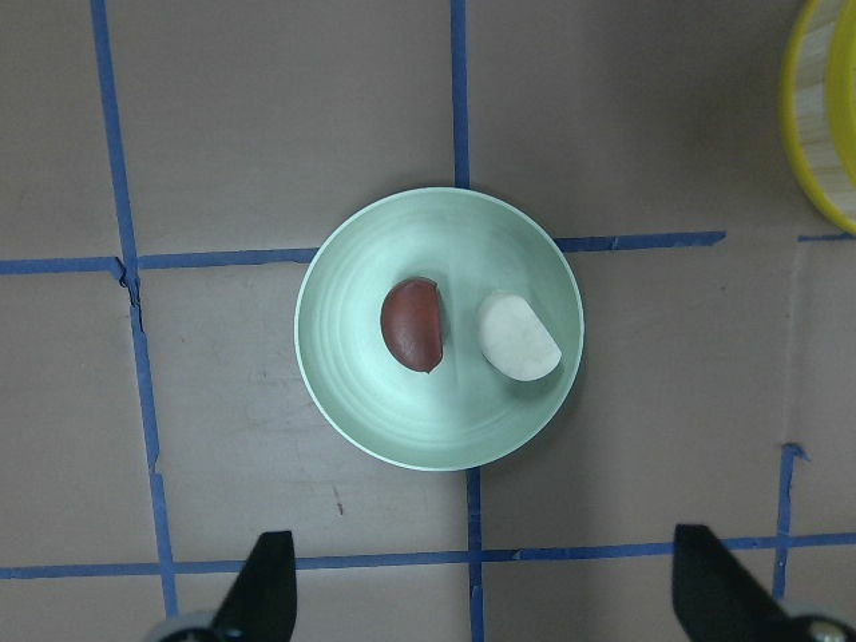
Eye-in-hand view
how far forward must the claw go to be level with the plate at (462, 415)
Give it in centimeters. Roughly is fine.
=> 29
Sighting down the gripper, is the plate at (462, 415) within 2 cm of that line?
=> no
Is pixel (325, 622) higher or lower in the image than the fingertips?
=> lower
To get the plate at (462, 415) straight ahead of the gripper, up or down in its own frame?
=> down
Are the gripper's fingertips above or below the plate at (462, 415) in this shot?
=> below
